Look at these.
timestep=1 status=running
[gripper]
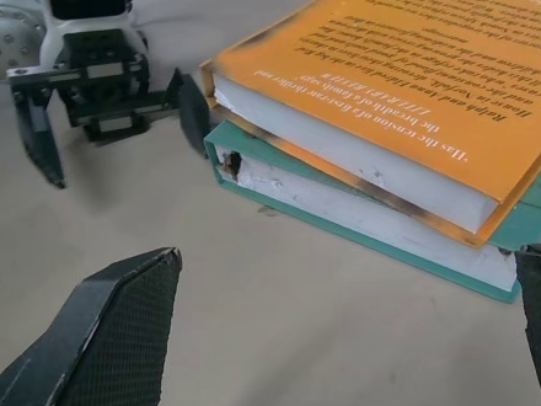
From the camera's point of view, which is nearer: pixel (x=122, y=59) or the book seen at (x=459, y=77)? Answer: I'd say the book seen at (x=459, y=77).
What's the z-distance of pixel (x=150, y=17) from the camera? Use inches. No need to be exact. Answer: That's 17 inches.
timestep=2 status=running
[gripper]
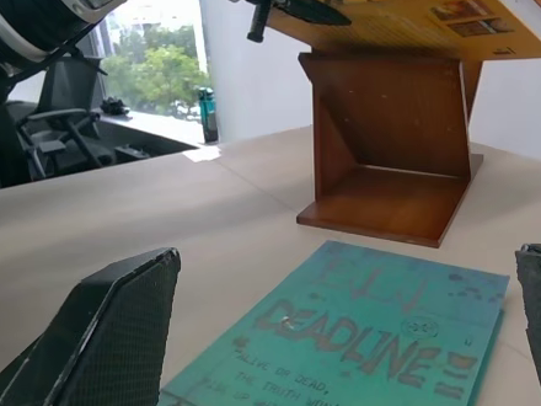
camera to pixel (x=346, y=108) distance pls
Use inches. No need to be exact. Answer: 22 inches or so.
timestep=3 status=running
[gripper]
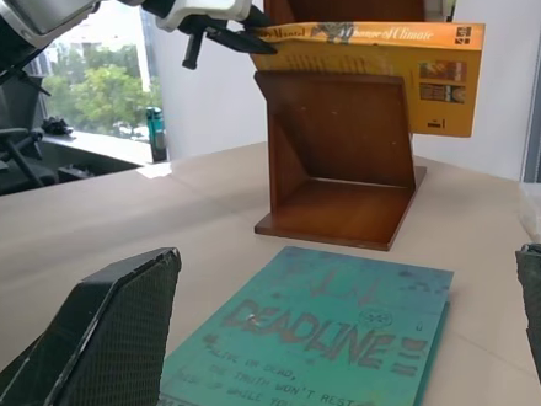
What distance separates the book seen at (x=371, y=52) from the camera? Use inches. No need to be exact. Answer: That's 18 inches.
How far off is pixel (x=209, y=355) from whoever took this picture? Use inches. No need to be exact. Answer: It's about 13 inches away.
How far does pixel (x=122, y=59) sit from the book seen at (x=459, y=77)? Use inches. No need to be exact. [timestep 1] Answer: Close to 8 inches.
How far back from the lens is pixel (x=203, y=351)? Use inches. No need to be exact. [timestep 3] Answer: About 13 inches.
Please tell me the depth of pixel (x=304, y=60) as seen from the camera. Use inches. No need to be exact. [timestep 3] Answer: Somewhere near 19 inches.
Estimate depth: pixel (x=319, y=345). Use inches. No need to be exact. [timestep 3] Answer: Its depth is about 13 inches.
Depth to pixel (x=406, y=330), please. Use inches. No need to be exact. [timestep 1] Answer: Somewhere near 8 inches.
